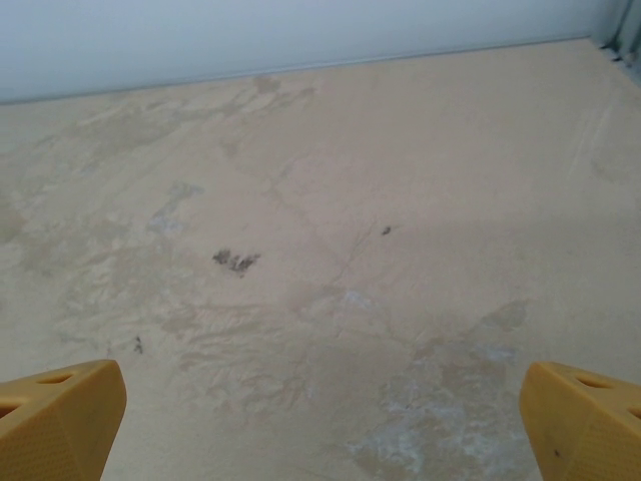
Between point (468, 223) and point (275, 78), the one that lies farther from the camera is point (275, 78).
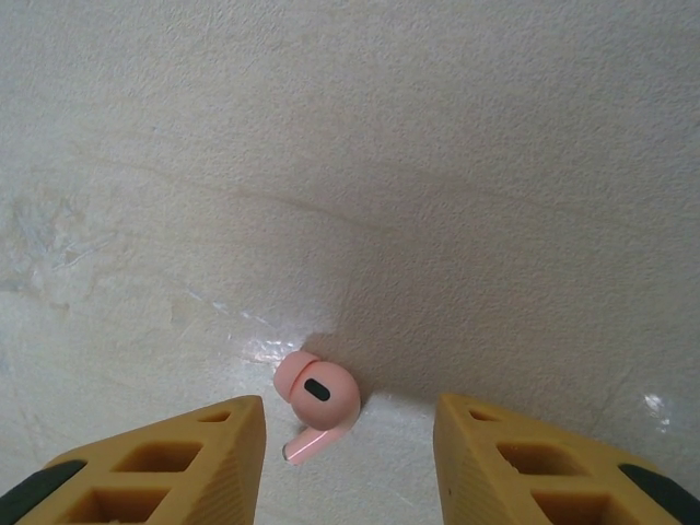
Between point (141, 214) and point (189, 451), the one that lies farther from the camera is point (141, 214).
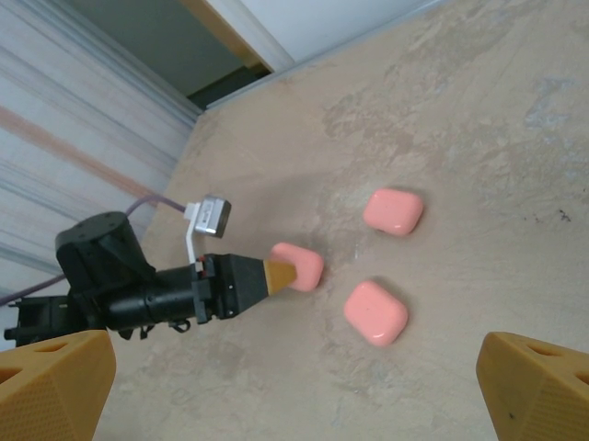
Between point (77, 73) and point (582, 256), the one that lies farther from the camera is point (77, 73).
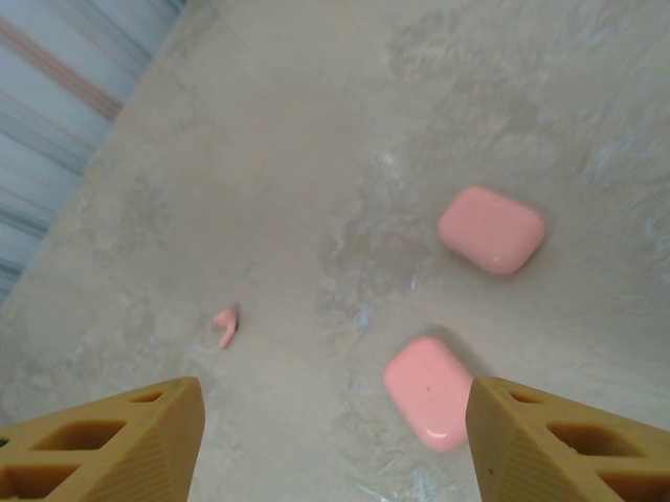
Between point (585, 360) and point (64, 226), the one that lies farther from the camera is point (64, 226).
